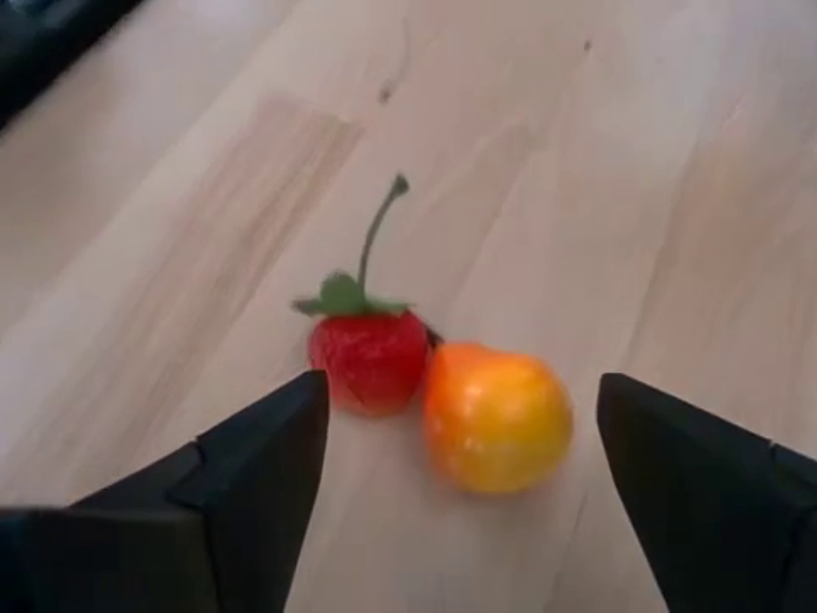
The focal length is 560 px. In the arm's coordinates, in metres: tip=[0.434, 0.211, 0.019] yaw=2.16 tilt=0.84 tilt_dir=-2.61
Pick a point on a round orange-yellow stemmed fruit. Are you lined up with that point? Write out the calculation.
Round orange-yellow stemmed fruit: pixel (497, 409)
Where the gripper would land if lowered straight down: (471, 398)
Error right in the image ≈ 0.005 m
Error up in the image ≈ -0.002 m
Image right, in the arm's axes = (cos(yaw), sin(yaw)) = (cos(2.16), sin(2.16)) = (-0.556, 0.831)
Image up, in the arm's axes = (-sin(yaw), cos(yaw)) = (-0.831, -0.556)
Move = error right · image right + error up · image up = 0.005 · (-0.556, 0.831) + (-0.002) · (-0.831, -0.556) = (-0.001, 0.005) m
Target = tip + move = (0.434, 0.211) + (-0.001, 0.005) = (0.433, 0.216) m
Distance to move = √((-0.001)² + 0.005²) = 0.005 m
Lined up (within 0.02 m)? 0.005 < 0.02, so yes
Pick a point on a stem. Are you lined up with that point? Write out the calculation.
Stem: pixel (399, 188)
Where the gripper would land if lowered straight down: (471, 398)
Error right in the image ≈ -0.015 m
Error up in the image ≈ 0.070 m
Image right, in the arm's axes = (cos(yaw), sin(yaw)) = (cos(2.16), sin(2.16)) = (-0.556, 0.831)
Image up, in the arm's axes = (-sin(yaw), cos(yaw)) = (-0.831, -0.556)
Move = error right · image right + error up · image up = -0.015 · (-0.556, 0.831) + 0.070 · (-0.831, -0.556) = (-0.050, -0.051) m
Target = tip + move = (0.434, 0.211) + (-0.050, -0.051) = (0.384, 0.160) m
Distance to move = √((-0.050)² + (-0.051)²) = 0.071 m
Lined up (within 0.02 m)? 0.071 ≥ 0.02, so no
